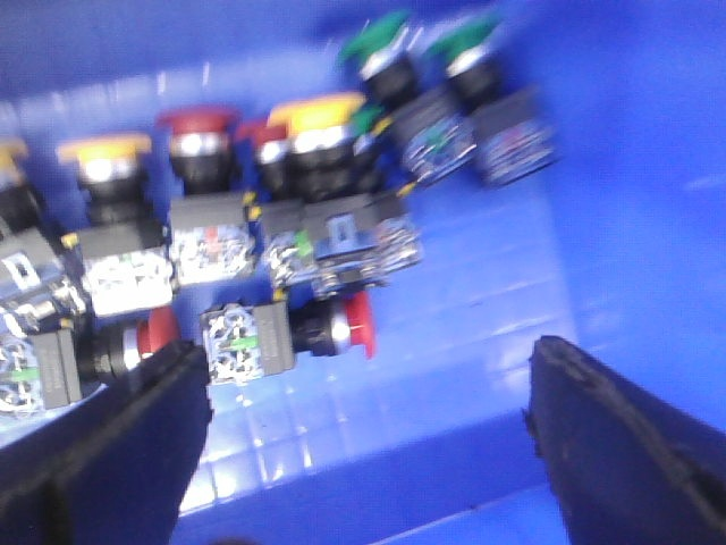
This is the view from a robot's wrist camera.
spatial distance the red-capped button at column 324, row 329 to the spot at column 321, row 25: 14 cm
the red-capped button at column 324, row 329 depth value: 24 cm
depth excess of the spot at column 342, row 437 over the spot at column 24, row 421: 4 cm
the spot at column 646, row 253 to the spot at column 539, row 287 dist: 7 cm
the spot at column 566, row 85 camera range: 26 cm
